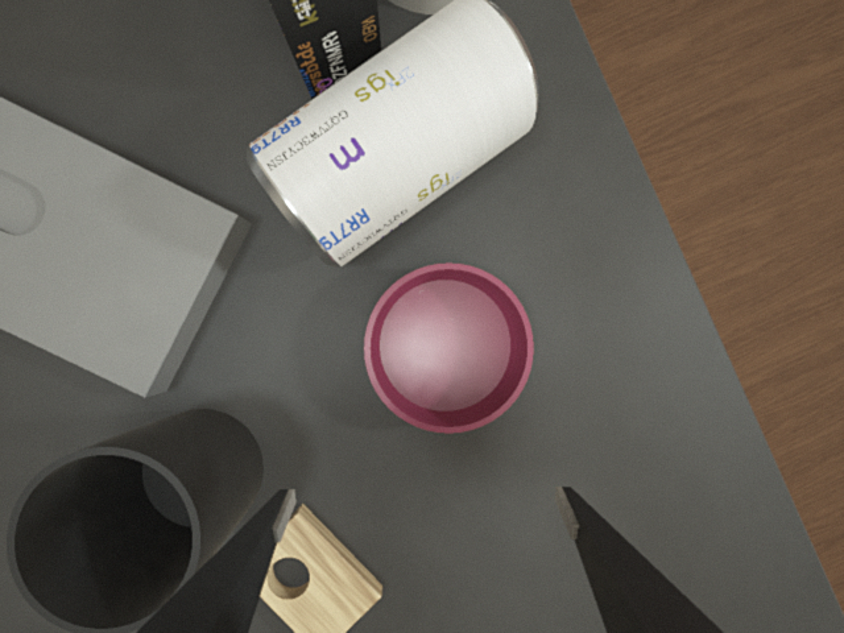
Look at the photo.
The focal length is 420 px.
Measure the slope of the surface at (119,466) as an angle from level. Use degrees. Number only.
88

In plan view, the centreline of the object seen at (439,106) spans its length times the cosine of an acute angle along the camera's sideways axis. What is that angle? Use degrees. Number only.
36

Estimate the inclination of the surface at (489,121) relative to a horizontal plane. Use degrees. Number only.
49

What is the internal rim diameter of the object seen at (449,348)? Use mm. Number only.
78

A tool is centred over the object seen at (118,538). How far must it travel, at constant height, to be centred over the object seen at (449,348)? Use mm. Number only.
147

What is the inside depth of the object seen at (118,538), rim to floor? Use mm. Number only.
72

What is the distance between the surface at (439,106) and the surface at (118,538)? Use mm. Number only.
240

